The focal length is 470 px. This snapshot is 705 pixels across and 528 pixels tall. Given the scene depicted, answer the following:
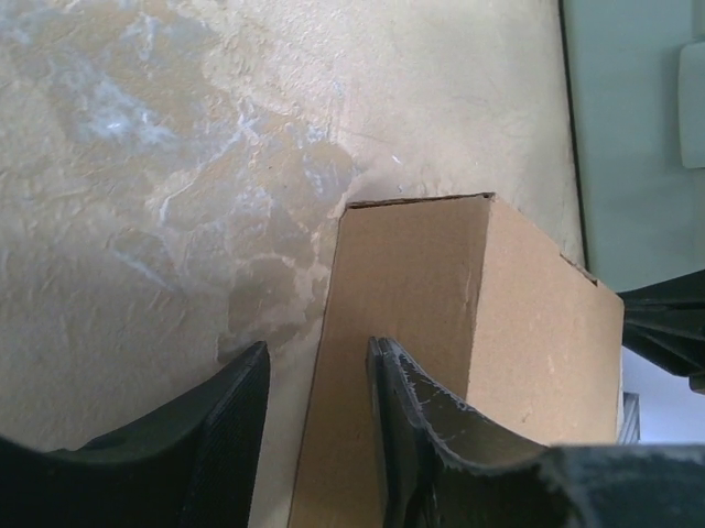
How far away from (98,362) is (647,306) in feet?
0.902

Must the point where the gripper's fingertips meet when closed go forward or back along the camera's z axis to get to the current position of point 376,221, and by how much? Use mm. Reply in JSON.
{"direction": "forward", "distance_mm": 23}

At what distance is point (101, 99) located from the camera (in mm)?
113

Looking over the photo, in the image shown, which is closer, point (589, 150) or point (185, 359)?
point (185, 359)

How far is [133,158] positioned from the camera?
12.0 cm

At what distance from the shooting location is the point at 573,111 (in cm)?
41.8

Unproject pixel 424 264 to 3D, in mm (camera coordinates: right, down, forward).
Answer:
(23, 0, 154)

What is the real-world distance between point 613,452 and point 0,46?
0.415 feet

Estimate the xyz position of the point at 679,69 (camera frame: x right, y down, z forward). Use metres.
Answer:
(0.236, -0.141, 0.341)

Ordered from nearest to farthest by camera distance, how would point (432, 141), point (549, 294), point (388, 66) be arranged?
point (549, 294)
point (388, 66)
point (432, 141)

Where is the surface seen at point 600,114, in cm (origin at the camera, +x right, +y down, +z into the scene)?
(20.7, -12.4, 39.3)

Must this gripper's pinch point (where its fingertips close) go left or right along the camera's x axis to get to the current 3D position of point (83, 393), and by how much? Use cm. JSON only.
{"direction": "left", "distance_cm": 5.5}

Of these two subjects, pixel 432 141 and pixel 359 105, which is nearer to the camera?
pixel 359 105

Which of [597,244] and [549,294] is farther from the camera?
[597,244]

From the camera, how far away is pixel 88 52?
4.35 inches

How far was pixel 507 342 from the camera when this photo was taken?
154mm

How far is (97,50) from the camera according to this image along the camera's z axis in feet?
0.368

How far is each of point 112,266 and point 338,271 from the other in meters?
0.081

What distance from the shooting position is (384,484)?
0.122 meters

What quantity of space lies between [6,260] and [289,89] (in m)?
0.099

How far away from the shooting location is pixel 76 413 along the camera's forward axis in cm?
11.0

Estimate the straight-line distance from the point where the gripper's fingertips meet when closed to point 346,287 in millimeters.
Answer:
30

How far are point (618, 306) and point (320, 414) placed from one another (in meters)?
0.179

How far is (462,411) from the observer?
3.52 inches

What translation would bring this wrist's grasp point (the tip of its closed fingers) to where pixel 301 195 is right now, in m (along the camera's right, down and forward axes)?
(-0.009, -0.049, 0.017)

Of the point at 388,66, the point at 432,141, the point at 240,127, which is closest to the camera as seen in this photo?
the point at 240,127

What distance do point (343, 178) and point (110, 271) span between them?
94mm
